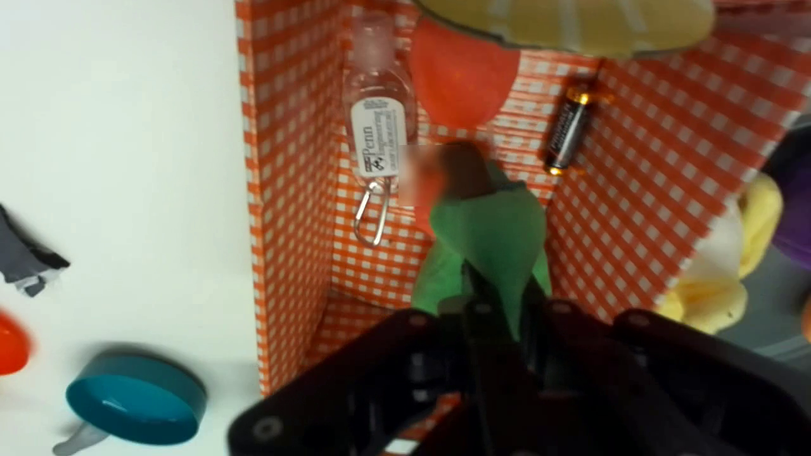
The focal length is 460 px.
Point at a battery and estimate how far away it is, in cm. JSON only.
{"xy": [573, 118], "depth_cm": 24.0}
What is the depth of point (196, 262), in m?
0.341
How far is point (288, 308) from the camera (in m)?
0.248
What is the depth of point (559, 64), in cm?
23.4
